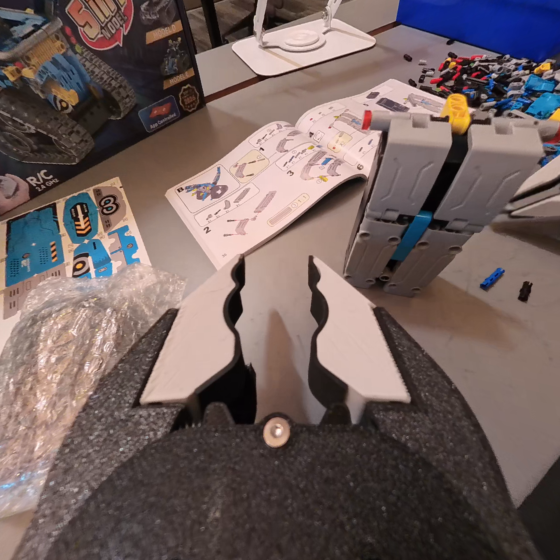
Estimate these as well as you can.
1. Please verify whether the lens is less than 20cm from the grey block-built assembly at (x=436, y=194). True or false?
true
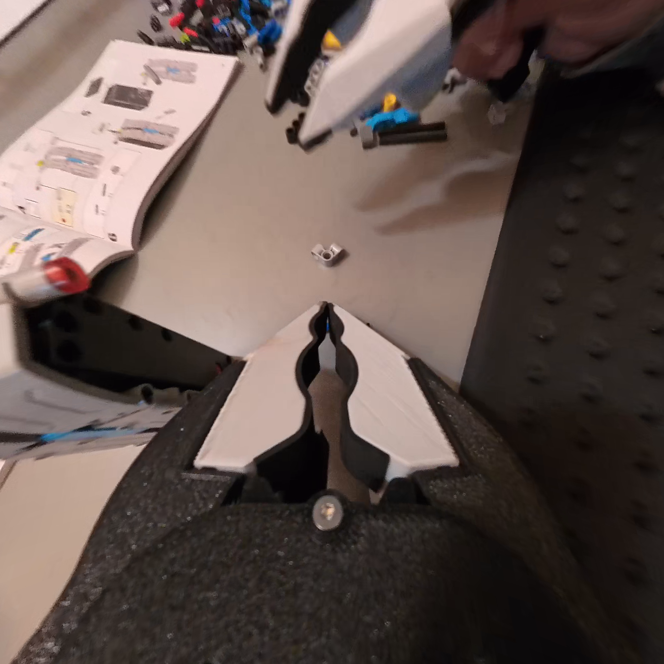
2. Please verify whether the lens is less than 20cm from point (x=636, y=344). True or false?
true
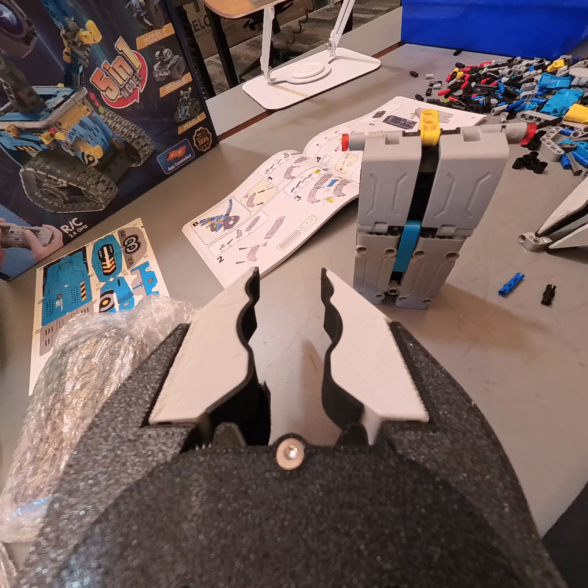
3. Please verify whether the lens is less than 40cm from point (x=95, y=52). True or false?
true
